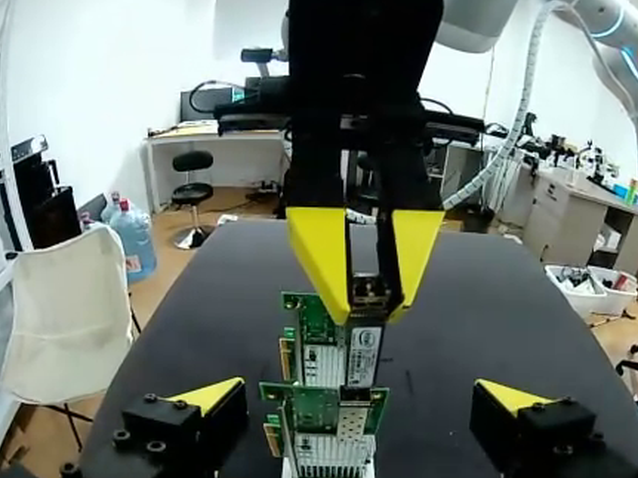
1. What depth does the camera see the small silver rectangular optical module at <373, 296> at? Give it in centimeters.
12.0
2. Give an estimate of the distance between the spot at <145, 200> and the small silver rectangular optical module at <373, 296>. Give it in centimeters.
296.0
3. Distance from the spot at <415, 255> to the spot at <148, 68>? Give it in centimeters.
301.3
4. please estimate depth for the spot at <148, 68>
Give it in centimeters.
217.1
